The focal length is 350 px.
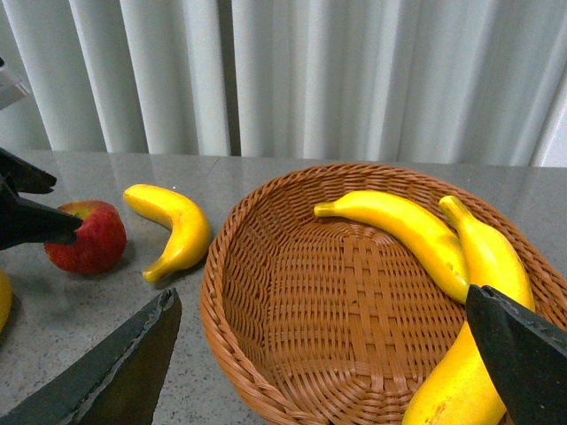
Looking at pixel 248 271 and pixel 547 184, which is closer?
pixel 248 271

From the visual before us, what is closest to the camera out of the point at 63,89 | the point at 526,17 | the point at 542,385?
the point at 542,385

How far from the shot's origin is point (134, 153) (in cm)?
66.5

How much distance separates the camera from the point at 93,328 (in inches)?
11.38

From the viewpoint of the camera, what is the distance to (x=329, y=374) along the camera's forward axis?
243 mm

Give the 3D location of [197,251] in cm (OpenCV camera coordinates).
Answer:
(-8.6, 3.5, 34.9)

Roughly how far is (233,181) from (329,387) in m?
0.366

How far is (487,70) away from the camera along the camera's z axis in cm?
55.5

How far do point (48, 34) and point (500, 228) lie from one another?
696 mm

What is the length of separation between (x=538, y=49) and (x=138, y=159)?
26.29 inches

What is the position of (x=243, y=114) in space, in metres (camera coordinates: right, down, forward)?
(-0.070, -0.176, 0.606)

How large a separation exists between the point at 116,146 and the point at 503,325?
0.688 m

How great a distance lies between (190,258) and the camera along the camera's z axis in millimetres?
343

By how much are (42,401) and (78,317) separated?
0.915ft

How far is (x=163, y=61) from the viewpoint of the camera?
1.936 feet

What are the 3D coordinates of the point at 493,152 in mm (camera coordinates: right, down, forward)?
(372, -114, 620)

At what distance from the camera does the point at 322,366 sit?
249 millimetres

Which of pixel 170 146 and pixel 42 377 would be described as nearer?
pixel 42 377

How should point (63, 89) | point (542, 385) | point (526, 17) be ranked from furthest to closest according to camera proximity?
1. point (63, 89)
2. point (526, 17)
3. point (542, 385)

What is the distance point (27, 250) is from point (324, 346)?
1.113 feet

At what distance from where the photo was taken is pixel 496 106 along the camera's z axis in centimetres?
58.6

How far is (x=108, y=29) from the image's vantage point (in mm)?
562

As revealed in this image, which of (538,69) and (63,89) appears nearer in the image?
(538,69)
